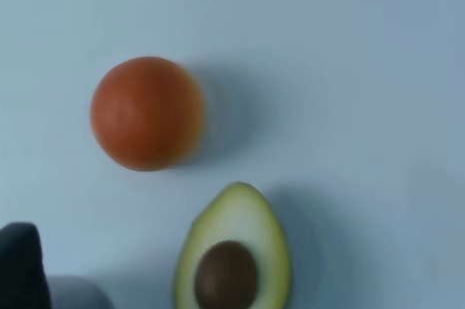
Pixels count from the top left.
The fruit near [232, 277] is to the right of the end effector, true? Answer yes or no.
no
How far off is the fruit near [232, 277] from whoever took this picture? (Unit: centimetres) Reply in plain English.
From the look of it, the fruit near [232, 277] is 31.5cm from the camera.
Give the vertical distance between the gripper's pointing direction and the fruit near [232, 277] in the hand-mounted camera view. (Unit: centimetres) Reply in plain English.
Aligning the fingers with the fruit near [232, 277], as seen in the wrist camera, takes a vertical move of 13.9cm down.
